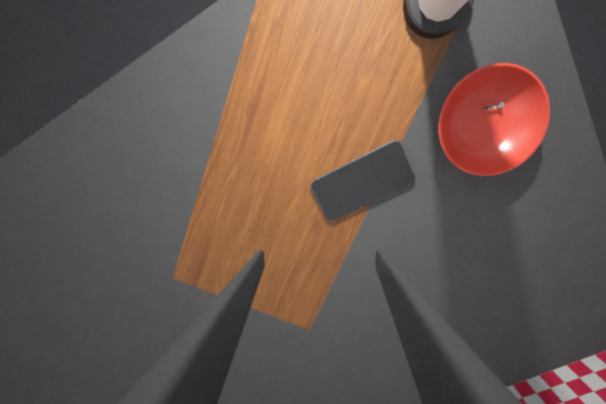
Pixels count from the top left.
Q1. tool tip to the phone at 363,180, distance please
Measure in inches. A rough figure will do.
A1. 11in

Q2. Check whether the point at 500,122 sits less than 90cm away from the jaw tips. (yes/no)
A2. yes

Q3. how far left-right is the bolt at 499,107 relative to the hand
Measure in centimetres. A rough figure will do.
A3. right: 27cm

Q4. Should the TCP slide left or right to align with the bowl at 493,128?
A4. right

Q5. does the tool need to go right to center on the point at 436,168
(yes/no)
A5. yes

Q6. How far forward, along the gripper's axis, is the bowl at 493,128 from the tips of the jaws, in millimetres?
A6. 270mm

